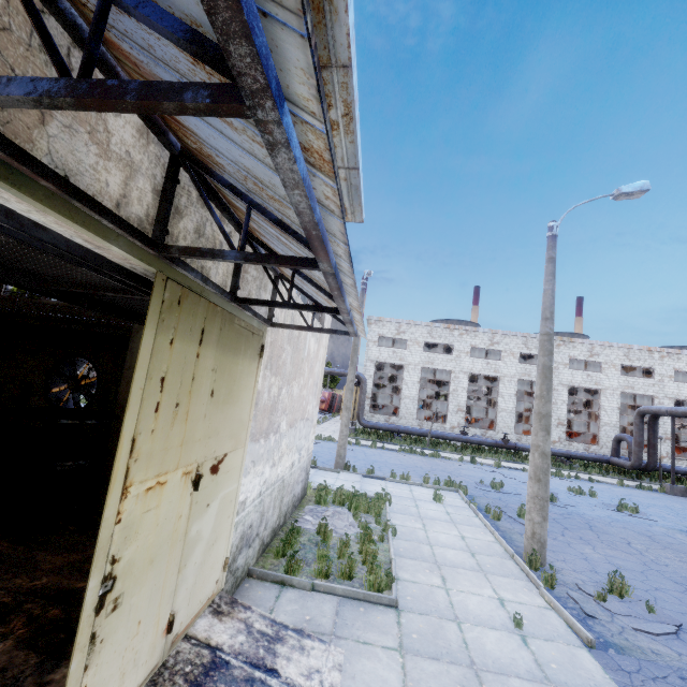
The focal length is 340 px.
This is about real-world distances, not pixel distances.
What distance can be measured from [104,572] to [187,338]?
199 centimetres

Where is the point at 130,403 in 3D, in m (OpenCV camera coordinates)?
(-1.69, 0.47, 2.72)

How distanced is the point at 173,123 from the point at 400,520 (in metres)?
10.7

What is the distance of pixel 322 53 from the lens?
682cm

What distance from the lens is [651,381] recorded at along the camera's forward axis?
3138 centimetres

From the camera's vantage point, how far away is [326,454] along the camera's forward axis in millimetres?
18812

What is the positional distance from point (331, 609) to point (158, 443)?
14.7ft

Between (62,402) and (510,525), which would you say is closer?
(510,525)

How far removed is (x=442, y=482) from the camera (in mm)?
15891

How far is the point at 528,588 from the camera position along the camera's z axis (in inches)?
281

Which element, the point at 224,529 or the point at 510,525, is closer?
the point at 224,529

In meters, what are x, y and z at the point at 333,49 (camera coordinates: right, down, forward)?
(-0.20, -5.76, 6.73)

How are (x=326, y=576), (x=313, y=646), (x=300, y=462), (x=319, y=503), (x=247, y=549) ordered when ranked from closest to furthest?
1. (x=313, y=646)
2. (x=247, y=549)
3. (x=326, y=576)
4. (x=300, y=462)
5. (x=319, y=503)

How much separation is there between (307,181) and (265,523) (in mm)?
7108

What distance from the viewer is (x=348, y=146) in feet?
30.3

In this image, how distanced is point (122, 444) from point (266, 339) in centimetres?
319

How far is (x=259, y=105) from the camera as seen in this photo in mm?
1121

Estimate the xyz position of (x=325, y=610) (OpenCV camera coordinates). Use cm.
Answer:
(-29, 431, 555)

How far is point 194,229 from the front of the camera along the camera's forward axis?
10.9 feet

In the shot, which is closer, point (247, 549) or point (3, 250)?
point (3, 250)

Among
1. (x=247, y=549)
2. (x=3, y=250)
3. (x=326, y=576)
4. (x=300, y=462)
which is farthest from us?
(x=300, y=462)

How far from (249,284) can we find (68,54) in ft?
9.74

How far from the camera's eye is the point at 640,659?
5398mm
